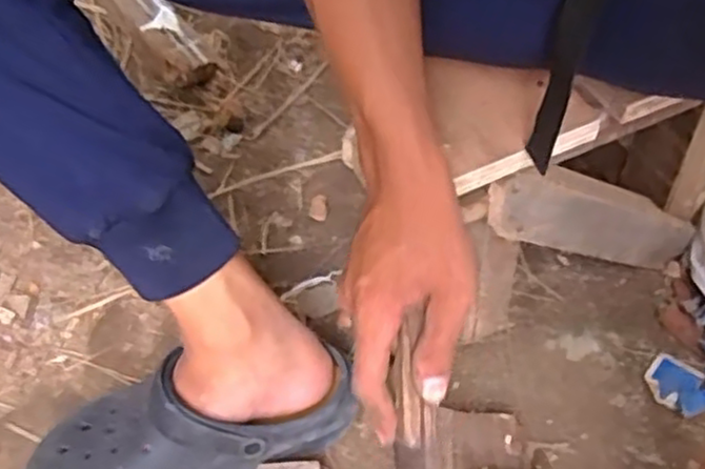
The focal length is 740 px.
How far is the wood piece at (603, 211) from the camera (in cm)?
60.7
